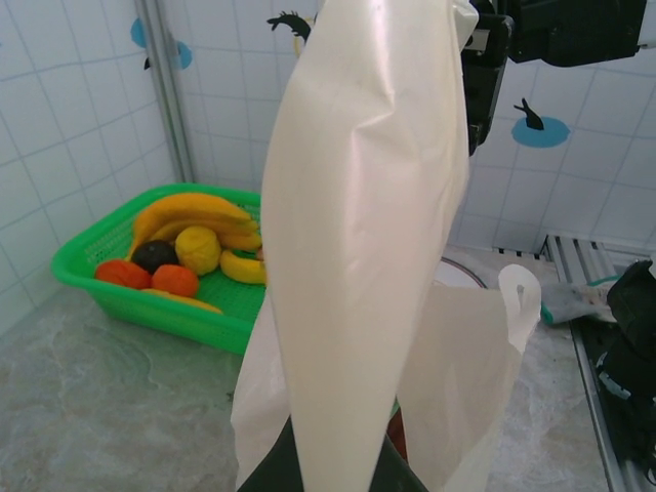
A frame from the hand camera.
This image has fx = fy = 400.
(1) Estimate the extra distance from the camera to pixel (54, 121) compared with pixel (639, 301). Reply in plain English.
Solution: Pixel (54, 121) is farther by 17.8 centimeters.
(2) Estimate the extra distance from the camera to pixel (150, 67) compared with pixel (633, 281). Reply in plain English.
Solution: Pixel (150, 67) is farther by 31.8 centimeters.
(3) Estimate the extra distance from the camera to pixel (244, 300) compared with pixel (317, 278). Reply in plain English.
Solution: Pixel (244, 300) is farther by 50.6 centimeters.
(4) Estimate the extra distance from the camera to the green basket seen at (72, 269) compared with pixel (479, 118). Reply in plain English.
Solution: The green basket seen at (72, 269) is farther by 29.4 centimeters.
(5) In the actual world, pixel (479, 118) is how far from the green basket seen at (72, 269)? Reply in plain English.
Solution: Close to 51.2 centimeters.
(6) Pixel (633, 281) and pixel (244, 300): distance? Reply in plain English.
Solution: About 46.7 centimeters apart.
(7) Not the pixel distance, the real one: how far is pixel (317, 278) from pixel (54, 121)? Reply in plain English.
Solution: My estimate is 66.9 centimeters.
